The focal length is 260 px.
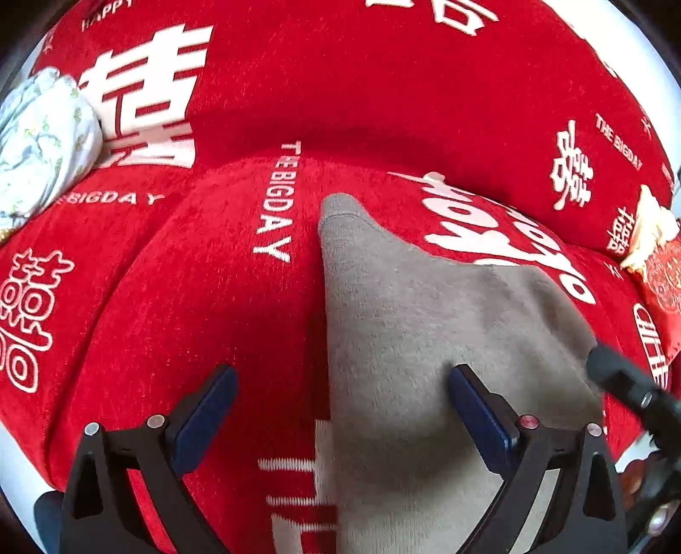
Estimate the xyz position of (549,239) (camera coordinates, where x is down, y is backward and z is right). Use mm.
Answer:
(-105, -406, 418)

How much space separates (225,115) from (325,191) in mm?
220

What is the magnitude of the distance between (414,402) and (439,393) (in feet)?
0.046

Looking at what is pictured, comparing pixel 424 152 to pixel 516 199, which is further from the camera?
pixel 516 199

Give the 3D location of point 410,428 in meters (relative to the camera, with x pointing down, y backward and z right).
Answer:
(0.061, -0.104, 0.030)

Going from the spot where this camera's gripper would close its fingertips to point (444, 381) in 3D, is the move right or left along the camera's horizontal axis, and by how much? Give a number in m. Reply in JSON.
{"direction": "right", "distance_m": 0.050}

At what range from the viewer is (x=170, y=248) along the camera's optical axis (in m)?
0.219

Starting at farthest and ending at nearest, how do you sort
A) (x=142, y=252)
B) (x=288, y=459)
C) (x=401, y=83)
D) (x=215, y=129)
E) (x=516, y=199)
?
(x=516, y=199) → (x=215, y=129) → (x=401, y=83) → (x=142, y=252) → (x=288, y=459)

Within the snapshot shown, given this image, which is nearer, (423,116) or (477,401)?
(477,401)

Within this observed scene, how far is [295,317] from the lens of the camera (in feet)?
0.607

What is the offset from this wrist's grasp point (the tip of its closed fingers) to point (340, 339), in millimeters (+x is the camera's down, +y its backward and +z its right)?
(-10, -1, -1)

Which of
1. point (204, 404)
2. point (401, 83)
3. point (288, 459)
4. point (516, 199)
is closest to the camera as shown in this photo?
point (204, 404)

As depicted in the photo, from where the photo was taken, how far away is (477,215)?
361mm

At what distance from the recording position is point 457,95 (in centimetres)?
29.4

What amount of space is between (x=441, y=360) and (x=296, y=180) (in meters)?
0.295

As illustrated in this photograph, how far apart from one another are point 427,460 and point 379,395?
1.54 inches

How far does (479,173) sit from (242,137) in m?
0.402

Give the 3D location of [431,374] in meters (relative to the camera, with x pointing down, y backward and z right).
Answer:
(0.040, -0.118, 0.043)

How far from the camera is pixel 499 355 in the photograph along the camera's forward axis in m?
0.136

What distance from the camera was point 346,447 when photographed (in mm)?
106

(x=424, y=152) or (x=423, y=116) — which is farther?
(x=424, y=152)

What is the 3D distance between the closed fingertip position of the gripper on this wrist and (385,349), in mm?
23

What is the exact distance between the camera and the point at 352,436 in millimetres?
107

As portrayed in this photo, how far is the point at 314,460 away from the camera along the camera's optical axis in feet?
0.437

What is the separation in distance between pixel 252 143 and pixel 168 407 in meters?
0.395

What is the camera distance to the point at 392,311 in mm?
136

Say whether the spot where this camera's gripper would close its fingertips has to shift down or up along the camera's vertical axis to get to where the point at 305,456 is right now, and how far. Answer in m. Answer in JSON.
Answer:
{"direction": "down", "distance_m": 0.063}
